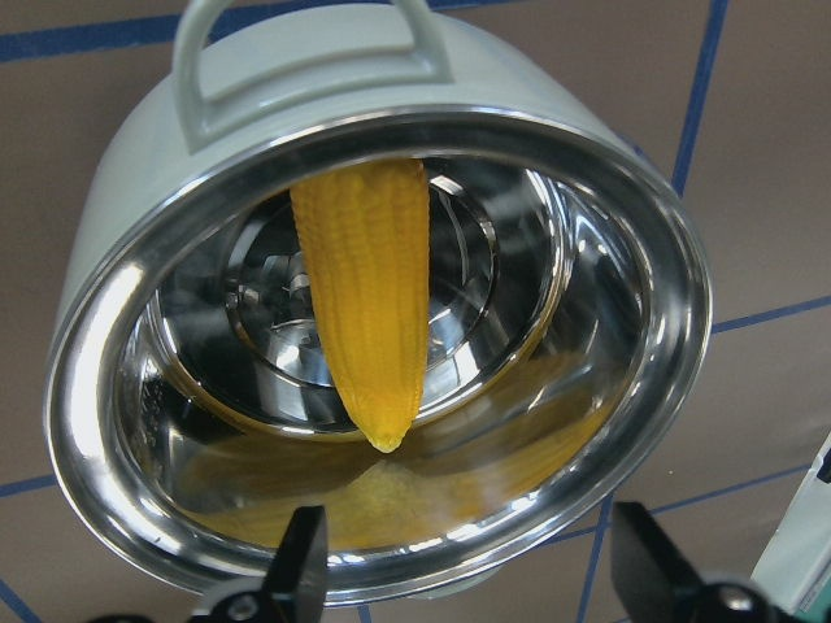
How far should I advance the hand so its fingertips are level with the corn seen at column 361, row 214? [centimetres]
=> 5.6
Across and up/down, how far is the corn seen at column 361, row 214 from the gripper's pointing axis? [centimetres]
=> 3.2 left, 8.6 up
